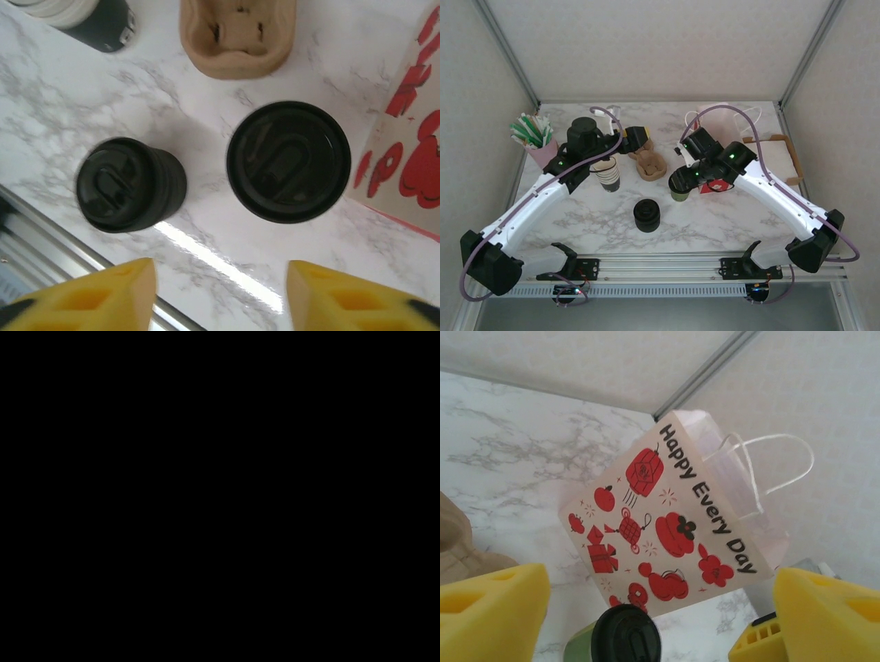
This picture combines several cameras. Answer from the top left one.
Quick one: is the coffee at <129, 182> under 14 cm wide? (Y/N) Y
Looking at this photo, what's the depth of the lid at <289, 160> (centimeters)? 18.3 cm
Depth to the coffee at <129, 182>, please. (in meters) 0.233 m
